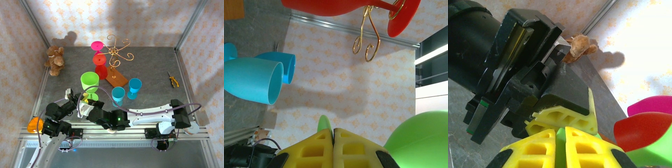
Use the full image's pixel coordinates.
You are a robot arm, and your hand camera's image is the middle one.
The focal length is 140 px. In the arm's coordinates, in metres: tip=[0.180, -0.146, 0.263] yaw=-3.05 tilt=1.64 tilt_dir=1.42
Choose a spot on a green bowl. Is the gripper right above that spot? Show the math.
Green bowl: at (423, 140)
Spot straight below the gripper: (335, 135)
Offset right in the picture ≈ -0.009 m, after correcting for the viewing angle (in raw pixels, the point is right of the landing spot)
Offset up in the picture ≈ -0.011 m
Picture right, in the arm's axes = (cos(yaw), sin(yaw)) = (cos(-3.05), sin(-3.05)) = (-0.996, -0.091)
Picture up, in the arm's axes = (-sin(yaw), cos(yaw)) = (0.091, -0.996)
Move = offset right × picture right + offset up × picture up = -0.009 × (-0.996, -0.091) + (-0.011) × (0.091, -0.996) = (0.008, 0.012) m
Target = tip + move = (0.180, -0.146) + (0.008, 0.012) = (0.188, -0.134) m
Length of the move = √(0.008² + 0.012²) = 0.014 m
Lined up (within 0.02 m)? 0.014 < 0.02, so yes
